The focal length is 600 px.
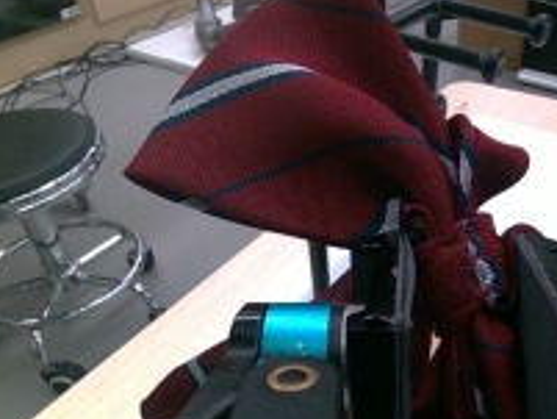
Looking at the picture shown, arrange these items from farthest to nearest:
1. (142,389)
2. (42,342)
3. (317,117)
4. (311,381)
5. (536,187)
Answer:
(42,342)
(536,187)
(142,389)
(317,117)
(311,381)

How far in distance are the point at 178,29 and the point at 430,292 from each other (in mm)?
2843

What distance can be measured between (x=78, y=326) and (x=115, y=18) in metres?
1.766

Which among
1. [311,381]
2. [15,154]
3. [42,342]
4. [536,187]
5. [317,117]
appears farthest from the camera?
[42,342]

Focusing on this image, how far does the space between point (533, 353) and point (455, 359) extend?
0.54 inches

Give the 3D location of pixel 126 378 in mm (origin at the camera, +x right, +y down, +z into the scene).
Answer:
(-90, 103, 382)

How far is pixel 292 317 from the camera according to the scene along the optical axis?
80mm

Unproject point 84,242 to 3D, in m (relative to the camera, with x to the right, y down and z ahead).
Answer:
(-0.445, 0.083, 1.537)

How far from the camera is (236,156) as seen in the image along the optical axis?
0.306ft

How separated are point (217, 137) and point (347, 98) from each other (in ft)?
0.066

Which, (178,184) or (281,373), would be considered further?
(178,184)

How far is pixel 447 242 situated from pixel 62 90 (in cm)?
252.3

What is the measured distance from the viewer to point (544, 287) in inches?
2.88

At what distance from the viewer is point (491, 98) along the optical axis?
627mm

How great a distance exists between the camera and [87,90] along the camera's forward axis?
7.899 ft

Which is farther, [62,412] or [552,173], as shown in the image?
[552,173]

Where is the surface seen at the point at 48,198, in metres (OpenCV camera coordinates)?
(-0.357, -0.014, 1.055)

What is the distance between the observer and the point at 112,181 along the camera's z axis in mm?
1837

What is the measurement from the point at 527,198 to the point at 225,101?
403 mm

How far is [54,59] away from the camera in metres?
2.639

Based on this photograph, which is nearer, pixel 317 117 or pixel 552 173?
pixel 317 117

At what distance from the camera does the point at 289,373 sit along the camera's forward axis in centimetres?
6.7

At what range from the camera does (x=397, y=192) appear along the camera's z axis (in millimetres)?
90
